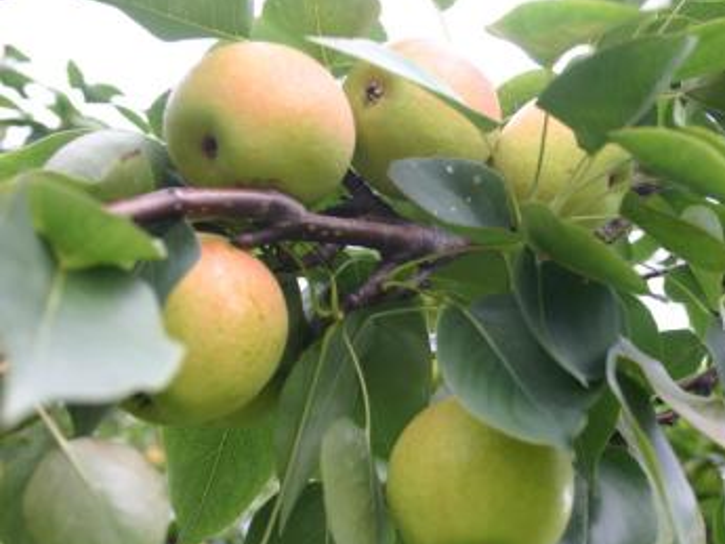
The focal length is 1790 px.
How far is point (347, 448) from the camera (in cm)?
59.9
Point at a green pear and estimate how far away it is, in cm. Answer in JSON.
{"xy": [261, 122], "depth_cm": 59.1}
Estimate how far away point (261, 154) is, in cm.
59.2
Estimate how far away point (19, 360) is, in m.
0.425
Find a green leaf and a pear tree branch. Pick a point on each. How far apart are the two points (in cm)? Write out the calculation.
Green leaf: pixel (312, 412), depth ≈ 60.5 cm
Pear tree branch: pixel (286, 221), depth ≈ 58.0 cm
Difference in the image plane ≈ 6.4 cm
Depth difference = 60.5 − 58.0 = 2.5 cm
Total distance = √(difference in the image plane² + depth difference²) = √(6.4² + 2.5²) = 6.9 cm
